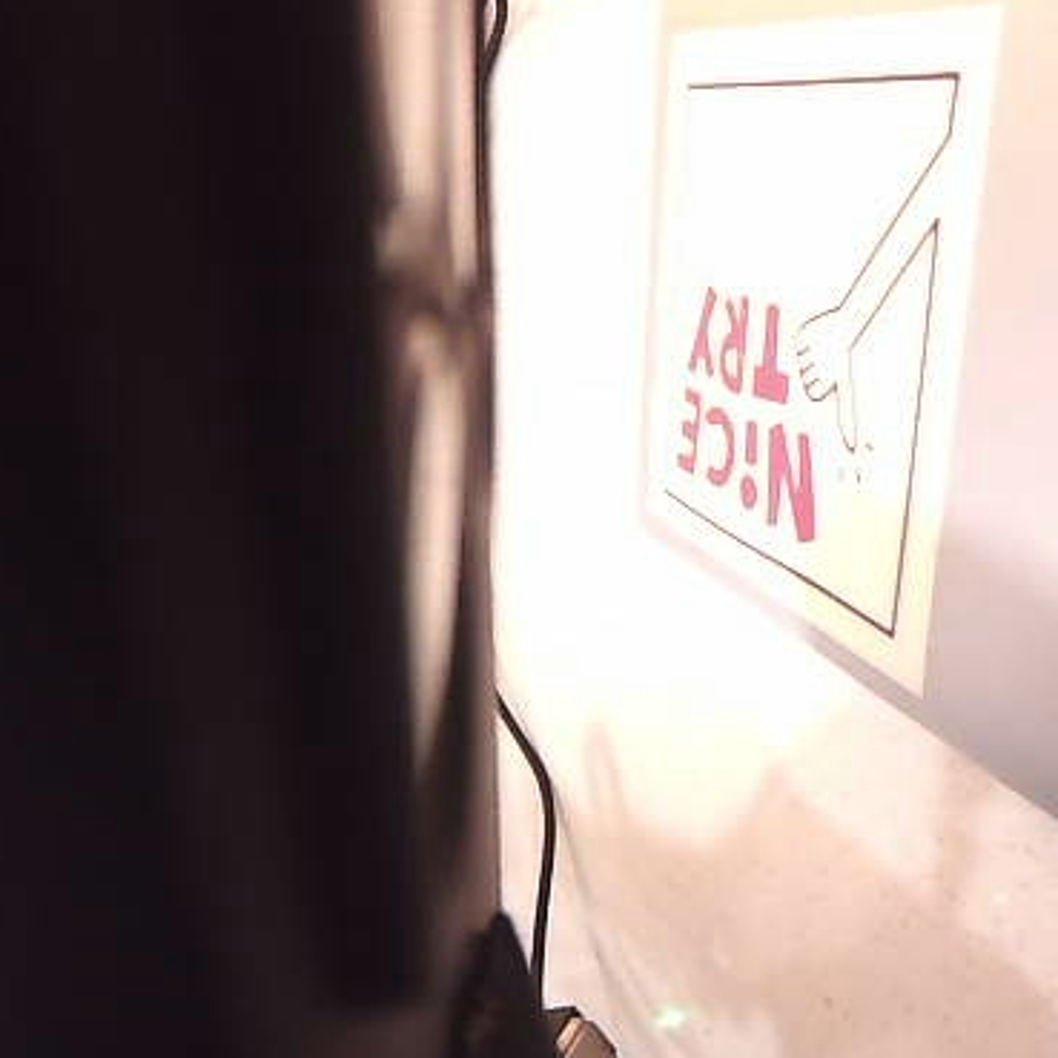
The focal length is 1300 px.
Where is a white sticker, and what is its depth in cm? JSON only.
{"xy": [818, 359], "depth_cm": 19.9}
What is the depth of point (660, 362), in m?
0.251
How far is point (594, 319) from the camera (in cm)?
33.7
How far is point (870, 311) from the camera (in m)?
0.186
